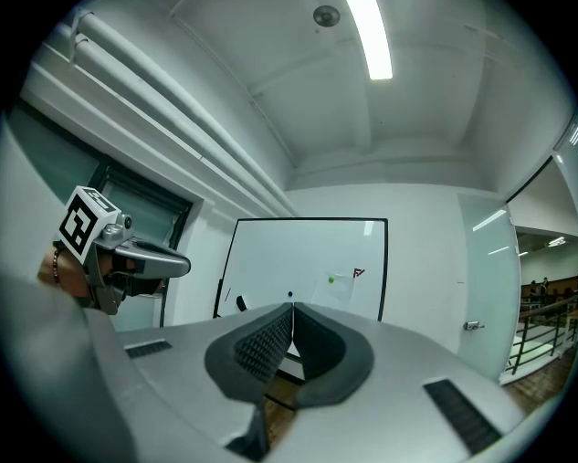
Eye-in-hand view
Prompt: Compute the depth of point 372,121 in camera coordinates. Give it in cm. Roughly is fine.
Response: Depth: 149 cm.

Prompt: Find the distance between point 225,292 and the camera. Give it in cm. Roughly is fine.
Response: Estimated at 105 cm.

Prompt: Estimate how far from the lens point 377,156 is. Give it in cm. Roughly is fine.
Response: I'd say 170 cm.

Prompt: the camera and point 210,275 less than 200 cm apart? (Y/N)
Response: Y.

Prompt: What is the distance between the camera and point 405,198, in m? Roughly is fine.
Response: Approximately 1.27 m.

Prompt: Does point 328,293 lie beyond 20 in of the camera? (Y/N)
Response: Y.

